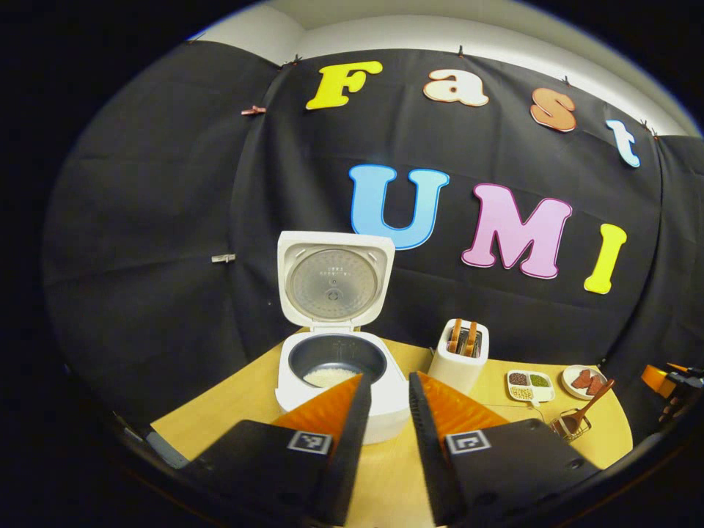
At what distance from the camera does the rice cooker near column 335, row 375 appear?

Approx. 49.8cm.

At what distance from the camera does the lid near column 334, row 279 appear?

Approx. 49.7cm.

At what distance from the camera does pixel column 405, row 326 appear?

Approx. 76.5cm.

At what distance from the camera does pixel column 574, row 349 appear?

Approx. 47.5cm.

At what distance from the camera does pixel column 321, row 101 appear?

Approx. 73.4cm.

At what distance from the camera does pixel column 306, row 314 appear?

Approx. 52.2cm.

